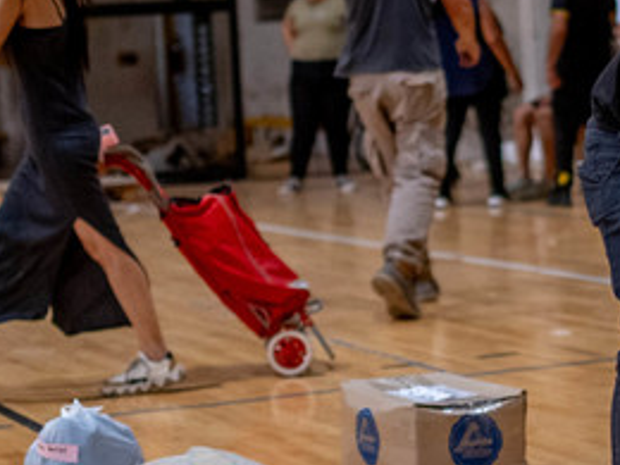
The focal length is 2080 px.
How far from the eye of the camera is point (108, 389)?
698 cm

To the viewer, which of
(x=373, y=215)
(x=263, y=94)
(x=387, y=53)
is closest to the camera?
(x=387, y=53)

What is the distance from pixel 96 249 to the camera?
6723 mm

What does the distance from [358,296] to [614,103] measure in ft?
18.1

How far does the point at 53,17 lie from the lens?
651 cm

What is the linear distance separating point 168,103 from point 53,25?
14325 mm

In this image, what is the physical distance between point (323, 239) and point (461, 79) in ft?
6.76

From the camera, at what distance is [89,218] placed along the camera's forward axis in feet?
22.0

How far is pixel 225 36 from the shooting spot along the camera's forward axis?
18910mm

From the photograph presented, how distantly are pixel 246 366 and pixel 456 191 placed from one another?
7.98 m

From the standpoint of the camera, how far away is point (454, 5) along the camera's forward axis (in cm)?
820

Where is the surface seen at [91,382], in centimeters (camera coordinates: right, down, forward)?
(-75, 52, 733)

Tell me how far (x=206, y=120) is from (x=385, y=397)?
15.2 metres

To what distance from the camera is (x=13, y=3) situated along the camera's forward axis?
6415 mm

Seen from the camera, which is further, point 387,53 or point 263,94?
point 263,94

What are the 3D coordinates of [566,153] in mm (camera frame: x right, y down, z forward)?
(1642, -508, 13322)

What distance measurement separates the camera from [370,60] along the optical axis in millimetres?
8379

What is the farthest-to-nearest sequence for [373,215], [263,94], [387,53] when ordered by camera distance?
[263,94]
[373,215]
[387,53]

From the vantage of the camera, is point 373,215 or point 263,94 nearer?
point 373,215

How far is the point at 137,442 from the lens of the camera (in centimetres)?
559

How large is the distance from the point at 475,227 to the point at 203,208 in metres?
5.53

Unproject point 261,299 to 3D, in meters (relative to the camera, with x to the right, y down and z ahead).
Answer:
(-0.16, 0.22, 7.05)
